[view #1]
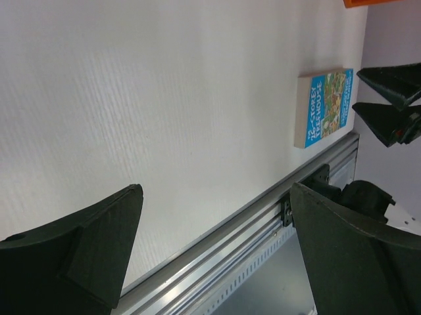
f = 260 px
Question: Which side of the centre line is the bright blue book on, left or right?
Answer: right

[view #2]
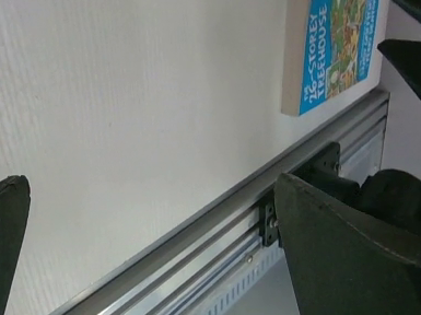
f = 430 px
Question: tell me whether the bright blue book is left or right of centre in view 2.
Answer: right

